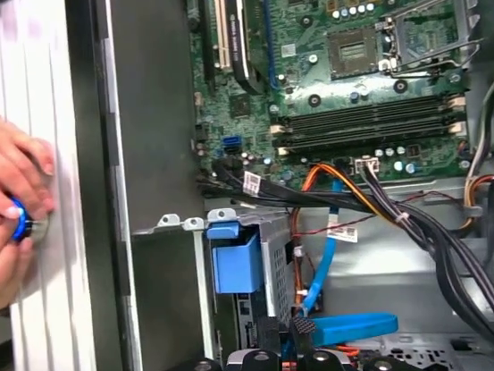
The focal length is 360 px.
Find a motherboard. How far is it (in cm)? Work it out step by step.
Location: (337, 71)
Edge pixels: (194, 83), (467, 83)
Size in the image = 467 − 194 = 273 px
Physical size ≈ 25.3 cm
Distance = focal length × physical size ÷ size in the image = 360 × 25.3 ÷ 273 = 33.4 cm
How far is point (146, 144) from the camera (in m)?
0.25
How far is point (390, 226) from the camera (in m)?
0.33
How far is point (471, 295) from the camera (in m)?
0.26
